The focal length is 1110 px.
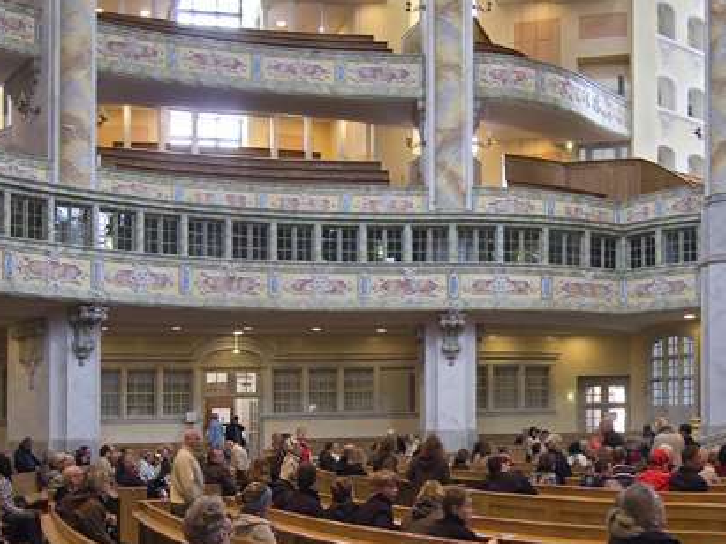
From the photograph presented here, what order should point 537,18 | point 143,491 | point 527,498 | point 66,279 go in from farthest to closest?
point 537,18 > point 66,279 > point 143,491 > point 527,498

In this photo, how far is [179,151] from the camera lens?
108 feet

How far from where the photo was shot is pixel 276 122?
117 feet

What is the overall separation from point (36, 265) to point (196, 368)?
6679 mm

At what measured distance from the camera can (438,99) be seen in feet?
90.6

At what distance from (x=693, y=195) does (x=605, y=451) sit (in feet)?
44.1

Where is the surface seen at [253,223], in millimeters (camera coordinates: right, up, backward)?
(-2413, 1097, -26264)

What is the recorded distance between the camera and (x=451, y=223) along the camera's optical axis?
2645 cm

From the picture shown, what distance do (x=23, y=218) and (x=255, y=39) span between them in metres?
9.00

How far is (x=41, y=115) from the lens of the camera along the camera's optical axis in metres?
25.6

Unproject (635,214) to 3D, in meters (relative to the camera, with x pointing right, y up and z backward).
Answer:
(6.77, 1.45, -27.11)

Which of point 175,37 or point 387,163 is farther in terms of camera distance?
point 387,163

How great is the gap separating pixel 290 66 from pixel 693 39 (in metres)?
14.7

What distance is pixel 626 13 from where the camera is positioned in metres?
34.1

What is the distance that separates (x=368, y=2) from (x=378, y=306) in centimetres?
1303

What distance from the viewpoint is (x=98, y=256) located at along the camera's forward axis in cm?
2418

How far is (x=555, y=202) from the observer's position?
2718cm

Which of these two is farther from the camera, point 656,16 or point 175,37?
point 656,16

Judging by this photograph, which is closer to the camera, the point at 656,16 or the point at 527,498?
the point at 527,498

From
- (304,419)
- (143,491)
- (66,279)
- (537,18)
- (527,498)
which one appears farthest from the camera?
(537,18)

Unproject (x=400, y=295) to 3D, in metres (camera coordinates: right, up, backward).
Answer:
(0.90, -0.56, -26.02)

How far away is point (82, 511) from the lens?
920cm

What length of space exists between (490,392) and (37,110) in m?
12.8
